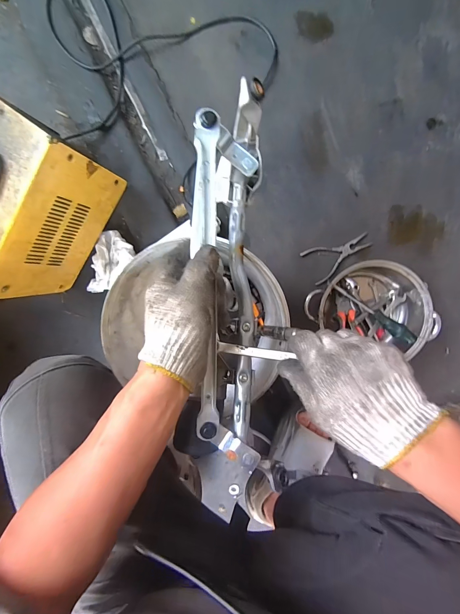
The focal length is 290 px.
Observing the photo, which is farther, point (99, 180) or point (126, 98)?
point (126, 98)

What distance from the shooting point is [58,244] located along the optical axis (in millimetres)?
576

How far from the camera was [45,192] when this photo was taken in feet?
1.586

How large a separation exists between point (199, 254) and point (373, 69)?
0.647 metres

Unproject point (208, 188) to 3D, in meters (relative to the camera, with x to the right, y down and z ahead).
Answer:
(-0.024, -0.128, 0.311)

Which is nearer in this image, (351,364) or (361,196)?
(351,364)

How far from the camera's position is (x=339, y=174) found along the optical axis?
626 millimetres

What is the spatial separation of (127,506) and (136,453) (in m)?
0.059

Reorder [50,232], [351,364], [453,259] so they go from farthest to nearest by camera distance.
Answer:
[453,259]
[50,232]
[351,364]

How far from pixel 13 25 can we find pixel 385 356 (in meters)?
0.998

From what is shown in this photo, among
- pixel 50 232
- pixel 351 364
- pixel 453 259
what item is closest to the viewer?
pixel 351 364

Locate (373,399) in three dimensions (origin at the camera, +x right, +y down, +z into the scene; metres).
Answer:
(0.119, 0.077, 0.240)

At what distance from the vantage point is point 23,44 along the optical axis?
0.649m

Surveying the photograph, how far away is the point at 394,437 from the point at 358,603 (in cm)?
18.3

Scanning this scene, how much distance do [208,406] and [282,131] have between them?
1.959 feet

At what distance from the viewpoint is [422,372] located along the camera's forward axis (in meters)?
0.693

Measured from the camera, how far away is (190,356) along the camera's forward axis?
10.42 inches

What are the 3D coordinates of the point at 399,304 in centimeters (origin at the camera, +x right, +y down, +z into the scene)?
(37.5, -0.5, 63.7)

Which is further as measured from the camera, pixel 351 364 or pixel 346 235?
pixel 346 235

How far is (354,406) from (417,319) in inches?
17.48

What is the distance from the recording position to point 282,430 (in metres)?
0.638

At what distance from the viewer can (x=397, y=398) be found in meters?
0.242

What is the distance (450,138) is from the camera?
622 millimetres
